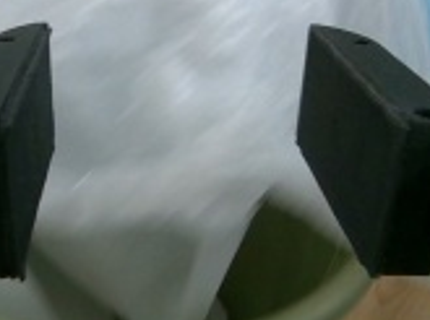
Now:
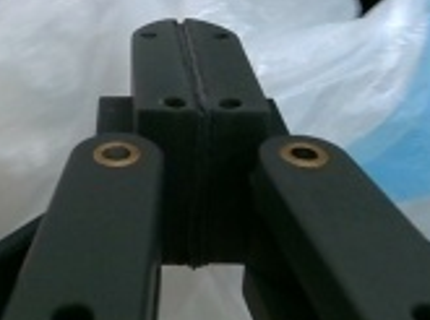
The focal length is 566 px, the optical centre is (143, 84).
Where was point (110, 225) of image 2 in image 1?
on the gripper
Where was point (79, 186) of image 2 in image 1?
on the gripper
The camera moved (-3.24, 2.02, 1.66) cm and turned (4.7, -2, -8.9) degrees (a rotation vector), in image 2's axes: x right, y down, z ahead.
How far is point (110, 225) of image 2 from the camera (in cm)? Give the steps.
Match in image 1: it moves with the camera, so can't triangulate
Estimated depth ≈ 6.3 cm
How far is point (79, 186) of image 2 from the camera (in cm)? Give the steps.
Match in image 1: it moves with the camera, so can't triangulate
Estimated depth ≈ 7.1 cm
